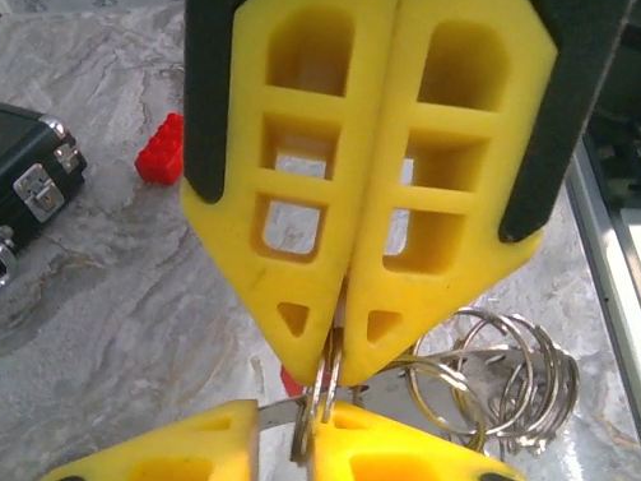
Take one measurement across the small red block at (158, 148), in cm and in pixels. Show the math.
Actual size: about 5.1 cm
Endpoints: (158, 126), (158, 184)
Apparent size = 184 - 126 = 58 px
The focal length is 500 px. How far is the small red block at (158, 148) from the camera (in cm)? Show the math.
Depth = focal length * actual size / apparent size = 500 * 5.1 / 58 = 44.0 cm
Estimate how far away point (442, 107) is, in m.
0.062
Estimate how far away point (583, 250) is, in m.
0.314
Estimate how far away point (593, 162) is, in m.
0.352
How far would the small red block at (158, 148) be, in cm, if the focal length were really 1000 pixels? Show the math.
Depth = focal length * actual size / apparent size = 1000 * 5.1 / 58 = 87.9 cm
